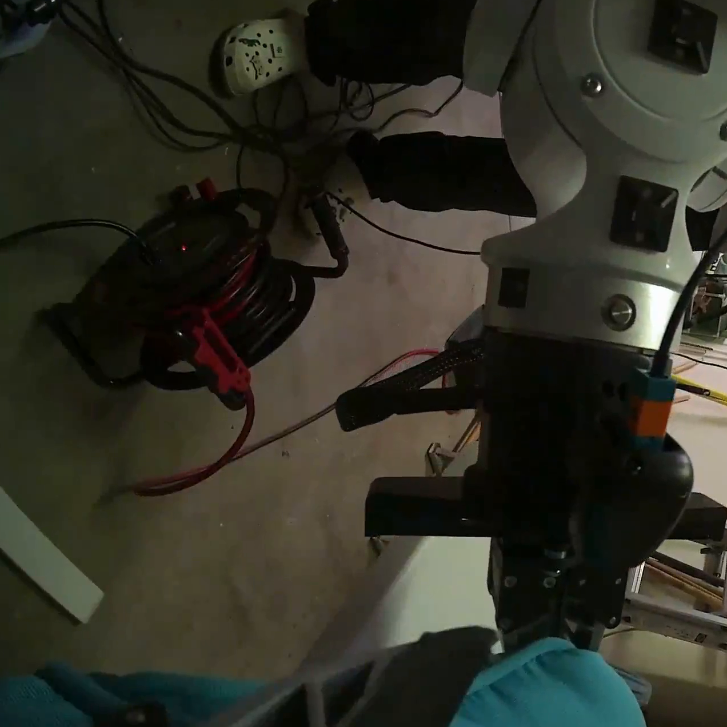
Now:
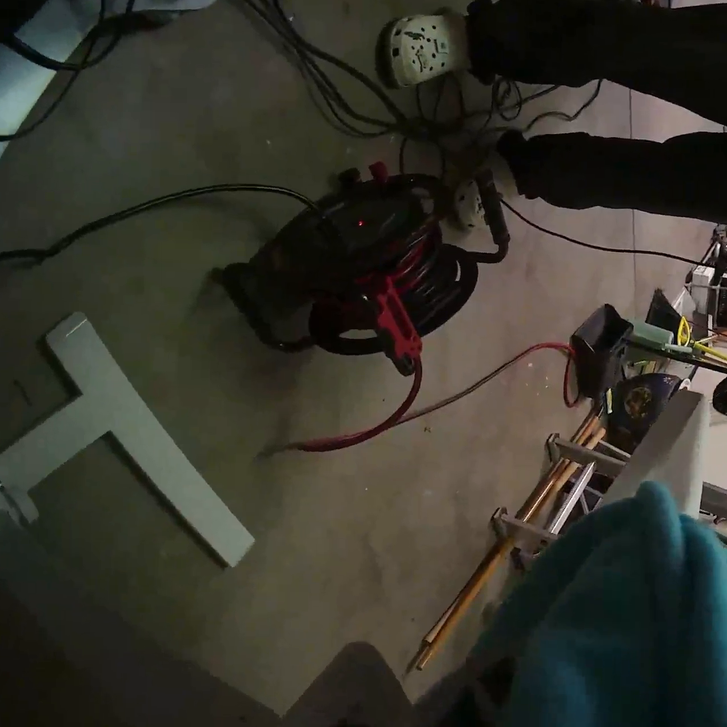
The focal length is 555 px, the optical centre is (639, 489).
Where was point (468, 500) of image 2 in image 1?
[340, 522]
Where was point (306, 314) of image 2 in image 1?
[137, 347]
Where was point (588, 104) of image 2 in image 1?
[450, 99]
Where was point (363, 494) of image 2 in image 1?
[217, 530]
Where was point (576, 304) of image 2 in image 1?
[449, 309]
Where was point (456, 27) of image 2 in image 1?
[295, 29]
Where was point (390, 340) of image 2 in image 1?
[212, 374]
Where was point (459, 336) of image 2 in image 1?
[316, 353]
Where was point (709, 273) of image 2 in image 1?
hidden
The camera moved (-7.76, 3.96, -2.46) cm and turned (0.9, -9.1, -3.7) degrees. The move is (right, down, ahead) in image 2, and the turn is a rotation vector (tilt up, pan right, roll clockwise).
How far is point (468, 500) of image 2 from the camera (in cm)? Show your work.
In image 1: (340, 522)
Lens distortion: too large to triangulate
Estimated depth ≈ 152.9 cm
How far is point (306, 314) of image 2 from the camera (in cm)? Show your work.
In image 1: (137, 347)
Lens distortion: too large to triangulate
Estimated depth ≈ 88.7 cm
